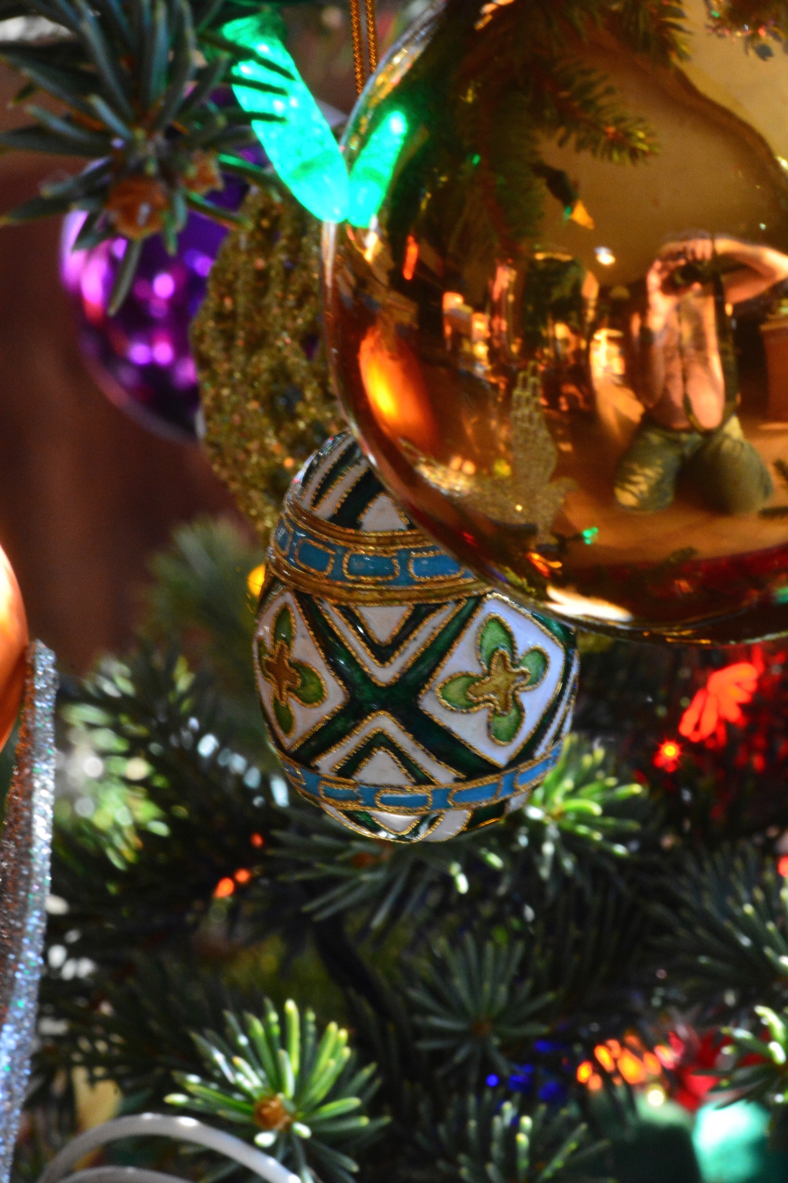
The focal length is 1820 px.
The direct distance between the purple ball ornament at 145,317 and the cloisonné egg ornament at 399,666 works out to 16.9 cm.
